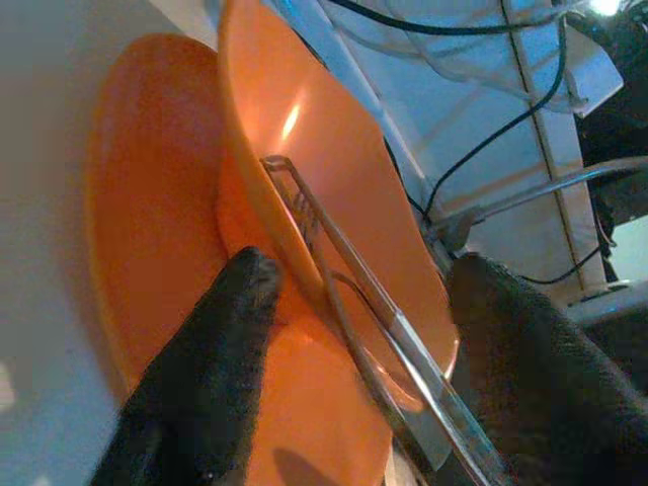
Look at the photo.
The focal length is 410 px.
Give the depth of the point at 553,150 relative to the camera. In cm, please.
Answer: 50.2cm
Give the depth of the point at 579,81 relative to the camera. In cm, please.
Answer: 41.4cm
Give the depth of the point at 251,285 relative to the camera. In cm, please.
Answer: 8.2cm
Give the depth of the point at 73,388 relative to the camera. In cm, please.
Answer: 10.7cm
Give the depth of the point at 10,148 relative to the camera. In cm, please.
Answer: 11.8cm
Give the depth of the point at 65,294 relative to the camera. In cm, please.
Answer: 11.3cm
